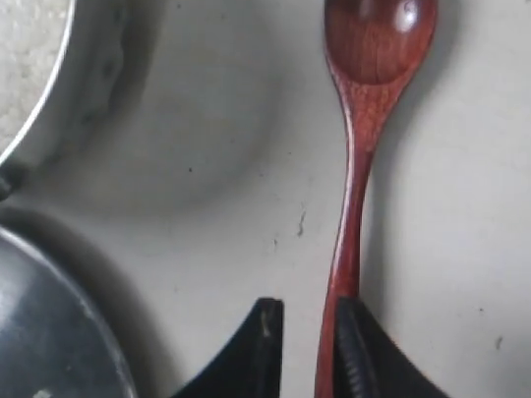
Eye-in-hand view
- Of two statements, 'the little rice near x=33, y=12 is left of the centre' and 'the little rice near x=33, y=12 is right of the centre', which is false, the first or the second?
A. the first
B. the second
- B
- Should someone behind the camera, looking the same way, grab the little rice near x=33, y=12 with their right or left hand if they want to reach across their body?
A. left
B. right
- B
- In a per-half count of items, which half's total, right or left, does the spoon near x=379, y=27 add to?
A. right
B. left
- A
